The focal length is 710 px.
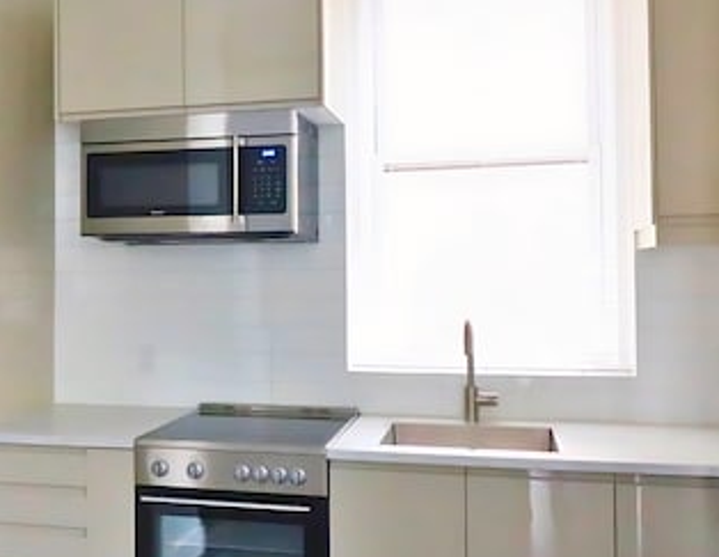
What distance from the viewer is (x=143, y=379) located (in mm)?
2904

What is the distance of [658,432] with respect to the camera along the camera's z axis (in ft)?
7.26

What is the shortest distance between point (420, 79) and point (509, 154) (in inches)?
17.8

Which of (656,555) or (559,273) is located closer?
(656,555)

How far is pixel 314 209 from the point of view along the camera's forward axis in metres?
2.65

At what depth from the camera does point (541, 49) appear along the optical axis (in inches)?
102

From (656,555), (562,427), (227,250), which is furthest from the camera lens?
(227,250)

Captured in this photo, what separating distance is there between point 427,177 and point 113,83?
3.75 ft

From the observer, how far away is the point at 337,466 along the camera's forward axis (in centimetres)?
207

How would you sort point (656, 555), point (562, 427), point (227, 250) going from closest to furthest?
point (656, 555), point (562, 427), point (227, 250)

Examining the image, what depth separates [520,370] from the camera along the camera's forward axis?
98.8 inches

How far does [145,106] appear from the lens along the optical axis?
2.57 m

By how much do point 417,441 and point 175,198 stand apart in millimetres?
1173

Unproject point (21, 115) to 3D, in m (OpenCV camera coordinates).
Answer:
(-1.24, -0.60, 2.84)

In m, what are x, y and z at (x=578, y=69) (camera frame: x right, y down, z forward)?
(0.80, -0.75, 2.54)

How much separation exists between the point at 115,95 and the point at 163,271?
2.23ft

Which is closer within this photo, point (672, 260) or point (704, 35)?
point (704, 35)

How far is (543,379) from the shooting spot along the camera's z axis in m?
2.45

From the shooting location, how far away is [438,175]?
270 cm

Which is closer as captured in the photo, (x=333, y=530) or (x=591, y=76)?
(x=333, y=530)

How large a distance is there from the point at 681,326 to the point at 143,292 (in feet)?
6.65

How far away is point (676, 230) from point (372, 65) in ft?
4.43

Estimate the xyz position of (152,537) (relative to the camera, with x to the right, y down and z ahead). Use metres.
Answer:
(-0.63, 0.80, 2.25)
